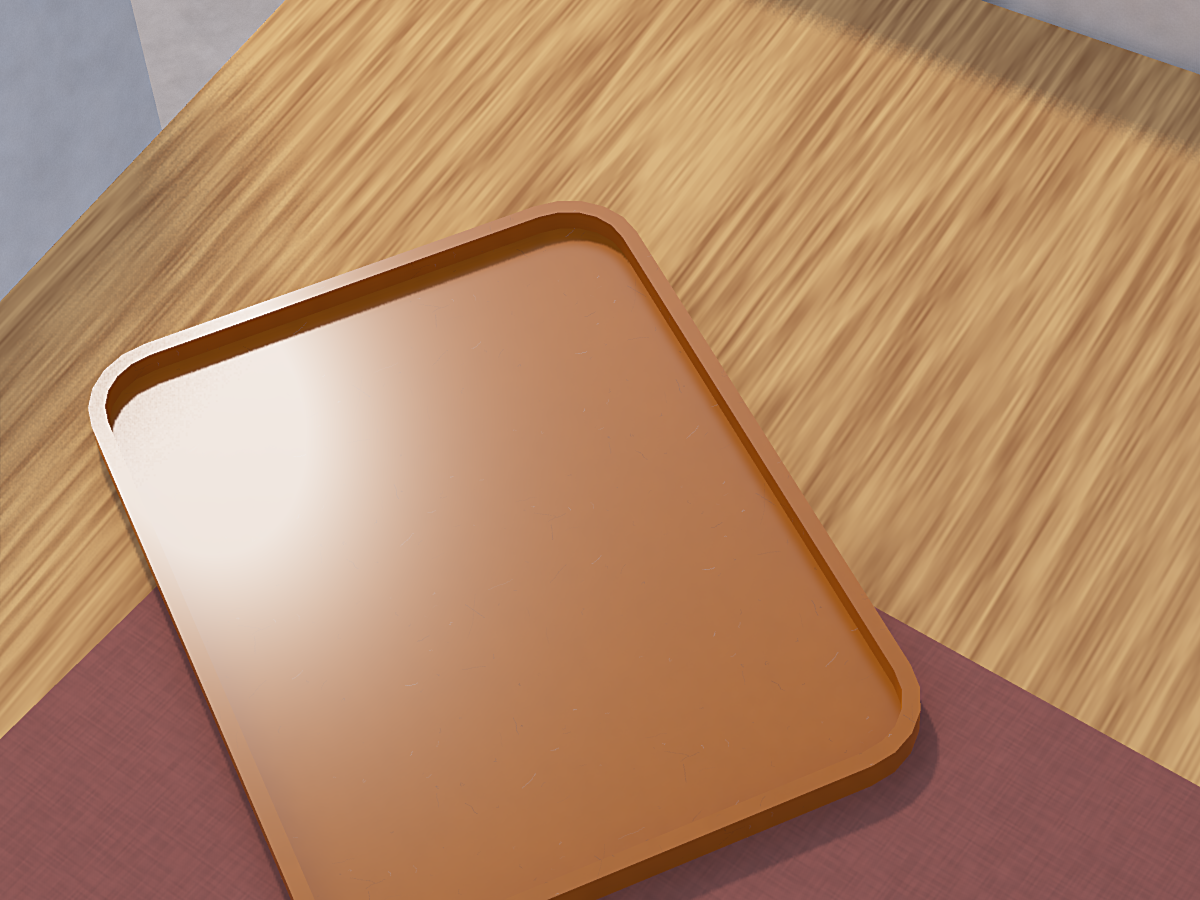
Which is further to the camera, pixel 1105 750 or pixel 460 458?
pixel 460 458

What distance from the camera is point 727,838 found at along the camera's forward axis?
0.868 metres

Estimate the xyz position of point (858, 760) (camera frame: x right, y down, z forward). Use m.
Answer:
(0.080, 0.096, 0.875)

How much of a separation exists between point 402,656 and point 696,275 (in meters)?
0.196

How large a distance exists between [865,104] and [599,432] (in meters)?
0.191

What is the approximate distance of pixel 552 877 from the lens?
2.835ft

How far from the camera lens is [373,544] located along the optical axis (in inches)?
37.38

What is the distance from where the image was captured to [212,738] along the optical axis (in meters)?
0.907

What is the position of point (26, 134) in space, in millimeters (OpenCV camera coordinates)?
(-287, -158, 1408)

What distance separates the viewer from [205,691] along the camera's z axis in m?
0.905

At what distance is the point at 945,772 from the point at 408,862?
0.170m

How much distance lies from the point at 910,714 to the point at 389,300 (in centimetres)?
26.0

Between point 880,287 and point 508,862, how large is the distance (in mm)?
271

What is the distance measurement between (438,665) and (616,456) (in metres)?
0.103

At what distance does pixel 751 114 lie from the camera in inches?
42.38

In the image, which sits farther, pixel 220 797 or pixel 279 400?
pixel 279 400

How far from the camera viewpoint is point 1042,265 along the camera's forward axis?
40.12 inches

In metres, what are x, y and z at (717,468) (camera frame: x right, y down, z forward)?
(0.040, 0.006, 0.962)

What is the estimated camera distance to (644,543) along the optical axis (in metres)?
0.944

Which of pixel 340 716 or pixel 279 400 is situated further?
pixel 279 400

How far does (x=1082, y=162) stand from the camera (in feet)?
3.448
